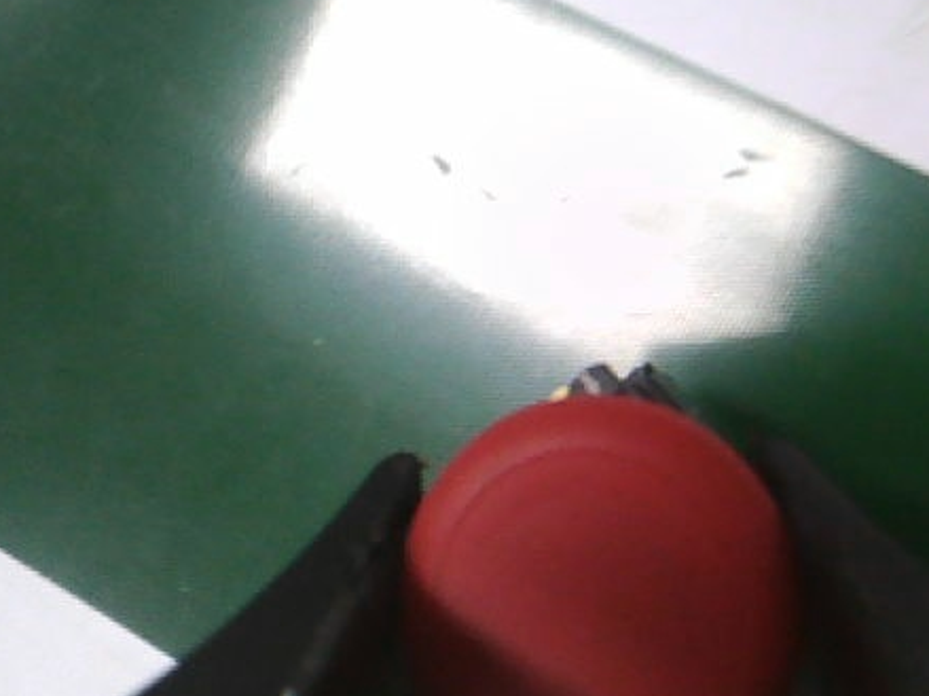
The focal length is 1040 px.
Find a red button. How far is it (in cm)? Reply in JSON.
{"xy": [599, 591], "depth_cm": 8.9}
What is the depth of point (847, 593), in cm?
8.2
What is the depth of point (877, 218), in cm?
19.4
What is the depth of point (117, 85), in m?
0.221
